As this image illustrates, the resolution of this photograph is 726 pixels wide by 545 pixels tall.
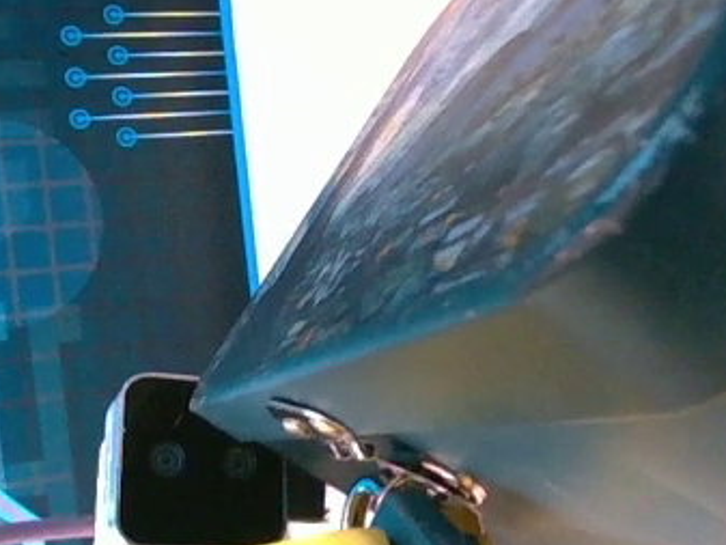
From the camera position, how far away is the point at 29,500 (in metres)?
0.704

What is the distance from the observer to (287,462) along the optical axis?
20.7 cm

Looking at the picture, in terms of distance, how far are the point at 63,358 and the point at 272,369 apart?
0.657 m

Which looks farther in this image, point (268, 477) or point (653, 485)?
point (268, 477)

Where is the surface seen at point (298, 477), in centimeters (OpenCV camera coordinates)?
(-1.6, 5.1, 20.8)

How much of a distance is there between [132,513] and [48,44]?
0.648 m

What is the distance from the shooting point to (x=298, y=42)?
0.552 m

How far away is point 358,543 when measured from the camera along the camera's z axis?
0.118 metres

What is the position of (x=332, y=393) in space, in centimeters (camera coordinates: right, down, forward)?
(-0.4, 1.5, 10.7)

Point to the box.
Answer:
[591,128]

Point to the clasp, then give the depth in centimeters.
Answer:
(341,440), 12.5 centimeters

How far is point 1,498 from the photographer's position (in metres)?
0.697

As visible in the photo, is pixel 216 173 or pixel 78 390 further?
pixel 216 173

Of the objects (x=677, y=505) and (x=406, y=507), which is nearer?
(x=677, y=505)

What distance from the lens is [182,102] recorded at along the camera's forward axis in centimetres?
77.8

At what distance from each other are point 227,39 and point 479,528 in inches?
28.73

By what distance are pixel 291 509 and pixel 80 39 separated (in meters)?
0.649

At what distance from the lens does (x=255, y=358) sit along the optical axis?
137mm

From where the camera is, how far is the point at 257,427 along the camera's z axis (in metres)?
0.148
